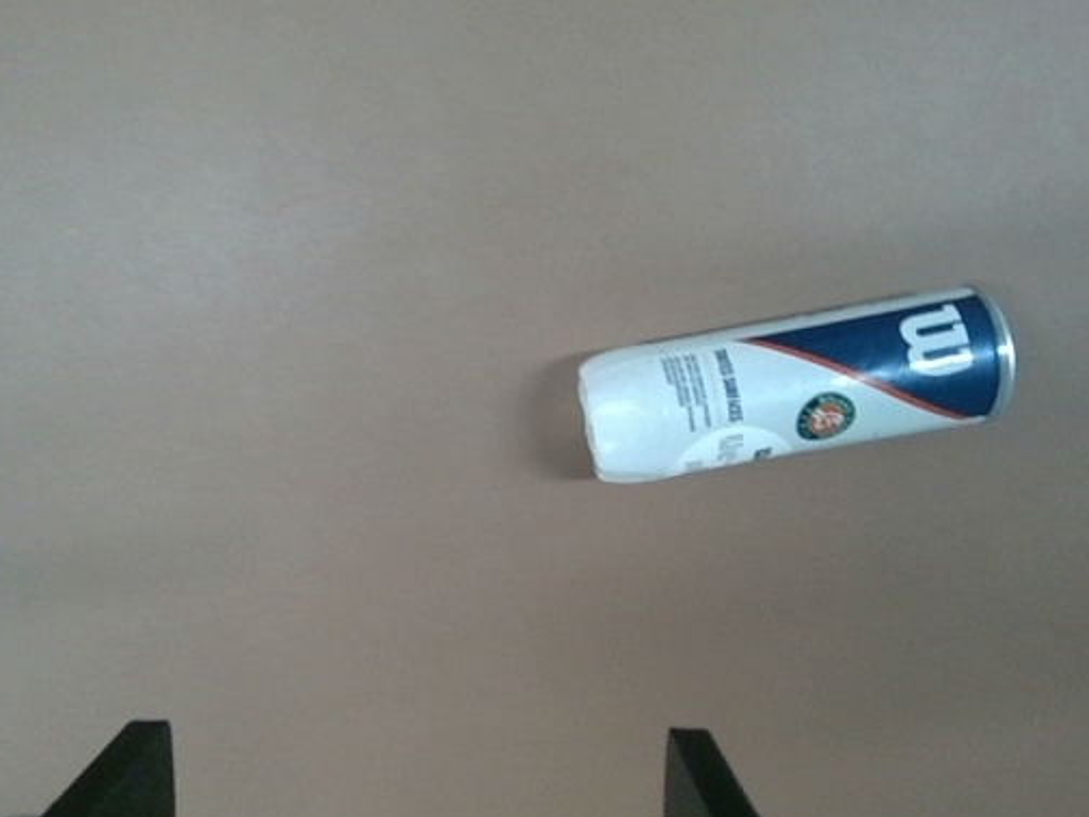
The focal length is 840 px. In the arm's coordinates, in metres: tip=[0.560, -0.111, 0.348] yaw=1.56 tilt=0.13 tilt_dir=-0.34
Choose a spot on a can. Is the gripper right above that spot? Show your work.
Can: at (910, 364)
Where the gripper would land: (480, 439)
Error right in the image ~ 0.221 m
Error up in the image ~ 0.050 m
Image right, in the arm's axes = (cos(yaw), sin(yaw)) = (cos(1.56), sin(1.56)) = (0.011, 1.000)
Image up, in the arm's axes = (-sin(yaw), cos(yaw)) = (-1.000, 0.011)
Move = error right * image right + error up * image up = 0.221 * (0.011, 1.000) + 0.050 * (-1.000, 0.011) = (-0.048, 0.222) m
Goal = tip + move = (0.560, -0.111) + (-0.048, 0.222) = (0.512, 0.111) m
Distance to move = sqrt((-0.048)**2 + 0.222**2) = 0.227 m
Lined up (within 0.02 m)? 0.227 >= 0.02, so no
